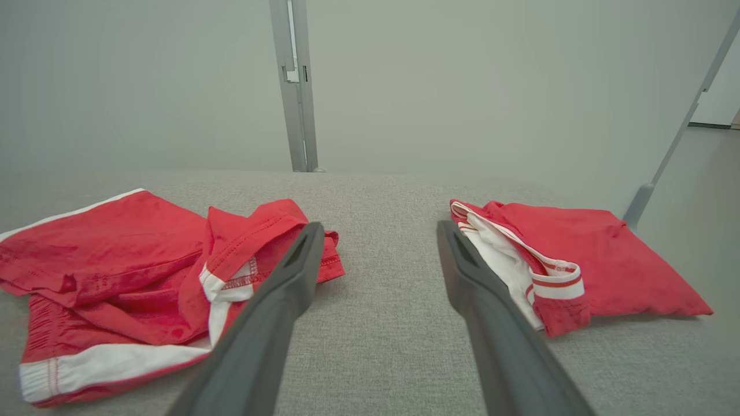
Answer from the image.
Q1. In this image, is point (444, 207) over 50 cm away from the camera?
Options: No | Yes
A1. No

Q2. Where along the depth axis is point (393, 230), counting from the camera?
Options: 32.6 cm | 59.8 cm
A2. 32.6 cm

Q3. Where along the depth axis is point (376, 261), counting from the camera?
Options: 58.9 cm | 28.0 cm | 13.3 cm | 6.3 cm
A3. 28.0 cm

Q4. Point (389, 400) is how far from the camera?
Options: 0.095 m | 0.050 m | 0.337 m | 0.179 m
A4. 0.179 m

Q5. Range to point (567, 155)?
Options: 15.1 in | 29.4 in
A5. 29.4 in

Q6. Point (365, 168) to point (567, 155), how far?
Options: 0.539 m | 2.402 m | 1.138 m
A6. 0.539 m

